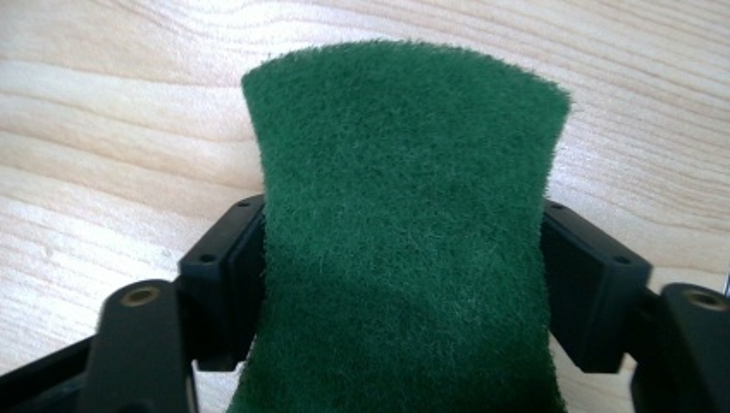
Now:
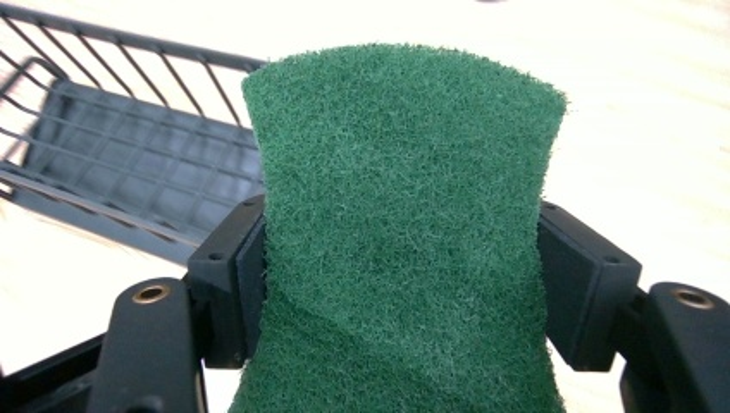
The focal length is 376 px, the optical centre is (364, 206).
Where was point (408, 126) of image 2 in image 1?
moved
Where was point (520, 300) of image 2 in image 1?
moved
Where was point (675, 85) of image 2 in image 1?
out of view
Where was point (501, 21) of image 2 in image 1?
out of view
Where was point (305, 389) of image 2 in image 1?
moved
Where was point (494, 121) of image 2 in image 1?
moved
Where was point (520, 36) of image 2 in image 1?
out of view
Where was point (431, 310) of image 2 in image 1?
moved
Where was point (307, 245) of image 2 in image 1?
moved
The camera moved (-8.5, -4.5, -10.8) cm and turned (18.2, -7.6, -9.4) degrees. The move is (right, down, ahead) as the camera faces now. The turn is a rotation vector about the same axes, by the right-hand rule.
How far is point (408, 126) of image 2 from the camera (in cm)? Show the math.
Same point in image 1: it moved, so can't triangulate
Depth by eye ≈ 6.9 cm
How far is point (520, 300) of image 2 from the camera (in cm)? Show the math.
Same point in image 1: it moved, so can't triangulate
Depth by eye ≈ 7.4 cm
